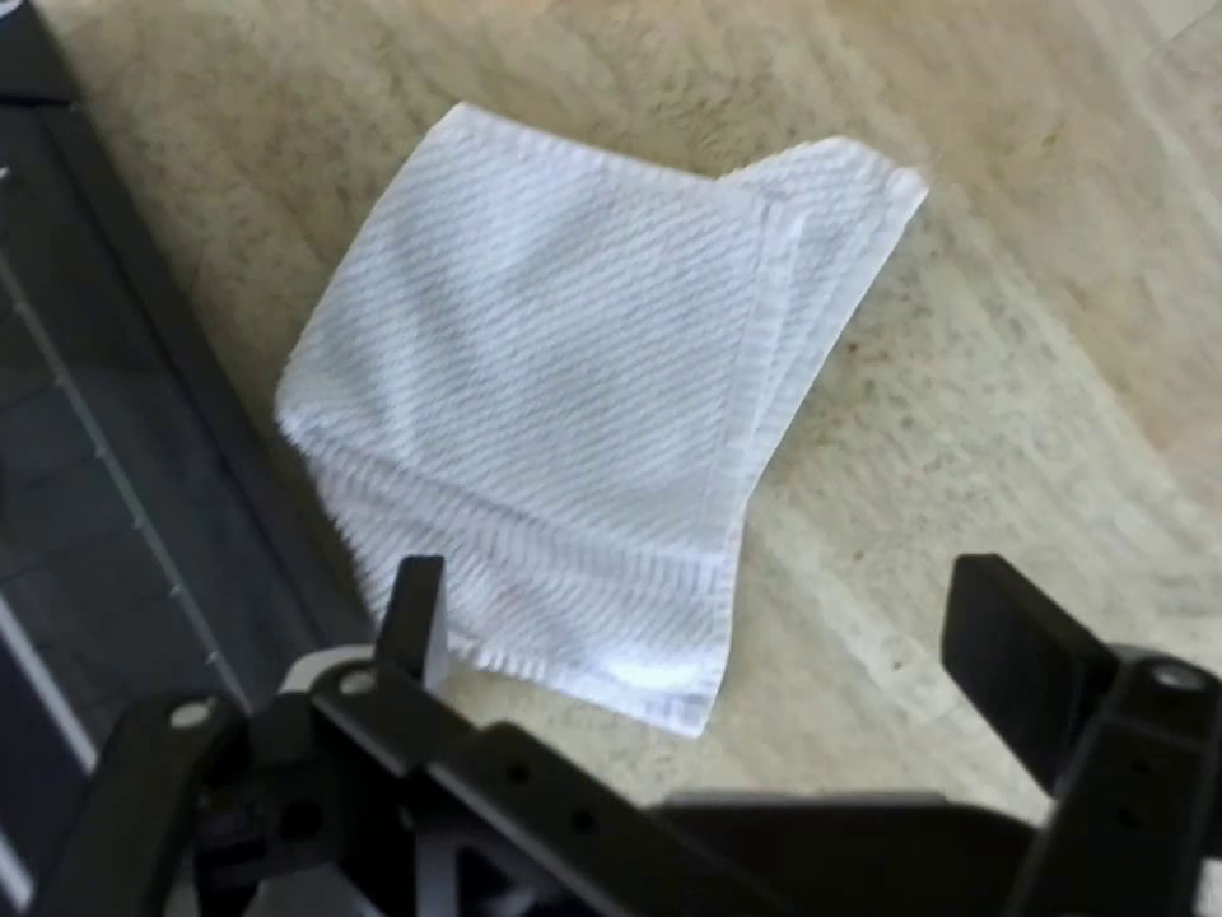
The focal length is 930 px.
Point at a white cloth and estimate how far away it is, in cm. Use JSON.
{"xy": [588, 303], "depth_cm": 32.2}
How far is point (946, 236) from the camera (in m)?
0.318
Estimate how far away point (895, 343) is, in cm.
32.8
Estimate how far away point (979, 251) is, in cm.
31.8
